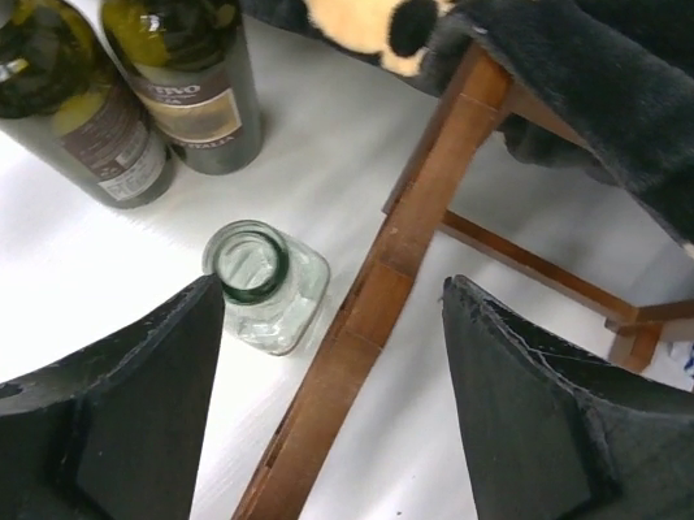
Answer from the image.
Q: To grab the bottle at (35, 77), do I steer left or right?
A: left
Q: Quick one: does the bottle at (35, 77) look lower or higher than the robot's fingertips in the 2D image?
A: higher
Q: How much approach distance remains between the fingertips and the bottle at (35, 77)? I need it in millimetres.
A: 142
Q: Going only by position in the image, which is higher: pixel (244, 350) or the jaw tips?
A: the jaw tips
